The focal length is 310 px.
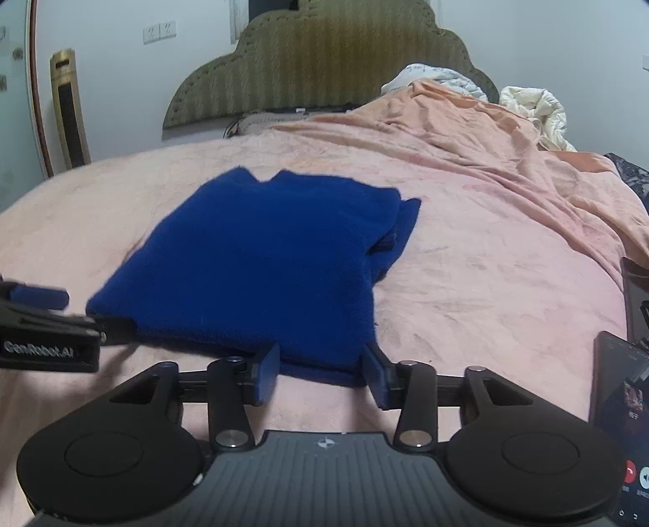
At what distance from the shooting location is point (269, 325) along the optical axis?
0.17 metres

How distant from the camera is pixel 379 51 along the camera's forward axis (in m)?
1.39

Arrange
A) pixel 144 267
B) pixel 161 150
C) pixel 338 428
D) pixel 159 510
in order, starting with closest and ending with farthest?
pixel 159 510 < pixel 338 428 < pixel 144 267 < pixel 161 150

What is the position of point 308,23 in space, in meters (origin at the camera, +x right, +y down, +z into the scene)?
(-0.079, -1.205, 1.221)

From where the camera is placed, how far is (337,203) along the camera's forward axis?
28.7 centimetres

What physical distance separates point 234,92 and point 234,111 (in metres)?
0.10

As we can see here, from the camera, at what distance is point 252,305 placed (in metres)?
0.18

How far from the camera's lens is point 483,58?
5.151 feet

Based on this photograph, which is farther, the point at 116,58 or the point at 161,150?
the point at 116,58

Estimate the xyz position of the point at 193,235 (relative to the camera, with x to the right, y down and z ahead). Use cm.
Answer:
(-10.6, -2.3, 23.7)

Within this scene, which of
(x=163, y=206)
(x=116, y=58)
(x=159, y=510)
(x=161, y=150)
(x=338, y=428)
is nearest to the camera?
(x=159, y=510)

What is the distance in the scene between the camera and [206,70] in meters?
1.22

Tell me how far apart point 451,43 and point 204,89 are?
4.779 feet

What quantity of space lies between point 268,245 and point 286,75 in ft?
4.79

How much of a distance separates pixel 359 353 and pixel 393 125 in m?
0.64

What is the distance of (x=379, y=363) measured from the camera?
0.11m

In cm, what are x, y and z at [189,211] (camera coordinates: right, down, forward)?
(-12.6, -4.9, 27.0)

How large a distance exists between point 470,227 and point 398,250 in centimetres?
10.3

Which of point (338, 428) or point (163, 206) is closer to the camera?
point (338, 428)

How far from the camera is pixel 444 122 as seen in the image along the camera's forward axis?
2.076 feet

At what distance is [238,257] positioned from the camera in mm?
220

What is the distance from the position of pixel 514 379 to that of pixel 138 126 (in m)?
1.72

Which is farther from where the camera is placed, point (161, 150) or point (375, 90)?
point (375, 90)
